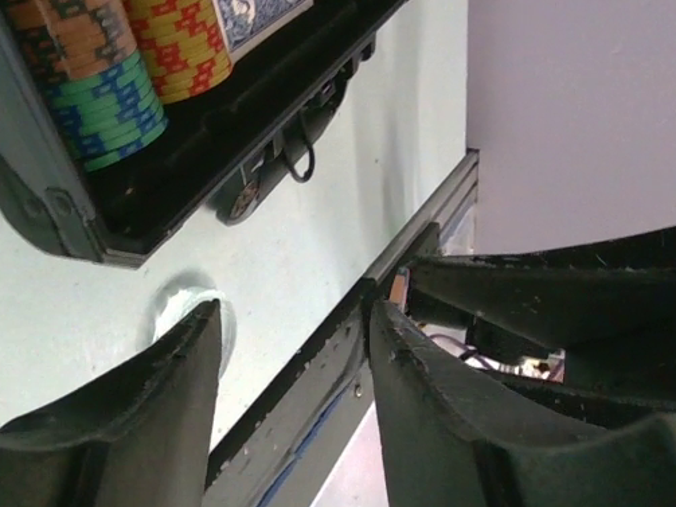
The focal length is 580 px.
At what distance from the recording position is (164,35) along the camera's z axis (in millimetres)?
196

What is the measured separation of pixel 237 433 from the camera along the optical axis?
1.164ft

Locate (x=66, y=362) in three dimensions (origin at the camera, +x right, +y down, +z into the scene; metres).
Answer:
(-0.110, 0.044, 0.227)

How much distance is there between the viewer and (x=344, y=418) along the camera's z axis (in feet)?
1.631

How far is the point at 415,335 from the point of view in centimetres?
11.5

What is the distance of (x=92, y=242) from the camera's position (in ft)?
0.557

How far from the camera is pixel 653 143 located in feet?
2.359

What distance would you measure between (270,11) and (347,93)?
0.157 metres

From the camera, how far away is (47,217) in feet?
0.561

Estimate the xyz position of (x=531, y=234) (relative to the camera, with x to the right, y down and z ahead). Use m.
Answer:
(0.275, -0.027, 0.845)

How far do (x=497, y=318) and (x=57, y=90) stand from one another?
0.173m

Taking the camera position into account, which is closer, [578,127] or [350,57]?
[350,57]

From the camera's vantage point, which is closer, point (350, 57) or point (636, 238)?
point (636, 238)

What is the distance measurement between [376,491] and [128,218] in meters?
0.518

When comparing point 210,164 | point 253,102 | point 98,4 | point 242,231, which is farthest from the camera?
point 242,231

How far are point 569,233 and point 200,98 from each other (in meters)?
0.694

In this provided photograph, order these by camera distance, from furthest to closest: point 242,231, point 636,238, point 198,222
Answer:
point 242,231 > point 198,222 > point 636,238

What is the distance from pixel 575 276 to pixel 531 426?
0.447ft

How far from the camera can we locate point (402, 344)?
0.110m

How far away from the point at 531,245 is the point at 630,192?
0.149 metres

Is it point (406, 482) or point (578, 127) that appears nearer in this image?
point (406, 482)

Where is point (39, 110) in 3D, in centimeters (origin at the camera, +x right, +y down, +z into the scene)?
(-7.8, -3.7, 14.5)

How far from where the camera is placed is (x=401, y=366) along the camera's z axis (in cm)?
10.7
